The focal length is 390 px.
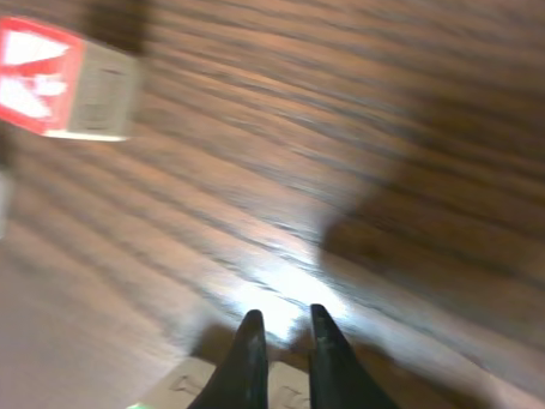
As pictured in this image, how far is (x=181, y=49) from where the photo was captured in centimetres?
12.9

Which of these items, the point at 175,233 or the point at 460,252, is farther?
the point at 175,233

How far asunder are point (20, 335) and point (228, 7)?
15.9 cm

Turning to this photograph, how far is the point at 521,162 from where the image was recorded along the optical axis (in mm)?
98

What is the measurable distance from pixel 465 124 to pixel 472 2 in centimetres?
3.1

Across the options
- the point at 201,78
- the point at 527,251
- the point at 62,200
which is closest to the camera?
the point at 527,251

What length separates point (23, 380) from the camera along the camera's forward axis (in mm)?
171

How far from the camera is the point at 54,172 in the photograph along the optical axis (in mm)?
153

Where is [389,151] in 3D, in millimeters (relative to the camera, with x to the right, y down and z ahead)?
(33, -15, 109)

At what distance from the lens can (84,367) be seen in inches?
6.22

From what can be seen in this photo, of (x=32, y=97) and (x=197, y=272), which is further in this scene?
(x=197, y=272)

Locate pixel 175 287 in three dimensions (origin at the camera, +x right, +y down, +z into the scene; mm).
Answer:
(-34, 29, 139)

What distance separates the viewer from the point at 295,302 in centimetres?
12.4

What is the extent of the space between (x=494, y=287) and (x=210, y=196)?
8.8 centimetres

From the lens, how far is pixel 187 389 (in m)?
0.121

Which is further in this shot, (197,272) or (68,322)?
(68,322)

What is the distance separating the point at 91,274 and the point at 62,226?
0.023 metres

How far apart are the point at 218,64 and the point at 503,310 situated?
0.110 meters

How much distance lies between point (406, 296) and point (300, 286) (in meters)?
0.032

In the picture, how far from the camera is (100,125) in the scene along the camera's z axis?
0.127 meters

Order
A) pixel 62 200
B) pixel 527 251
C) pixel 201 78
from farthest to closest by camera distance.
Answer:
pixel 62 200 > pixel 201 78 > pixel 527 251

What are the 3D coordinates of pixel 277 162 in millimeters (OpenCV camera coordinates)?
(2, -13, 121)

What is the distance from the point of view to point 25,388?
0.562 feet
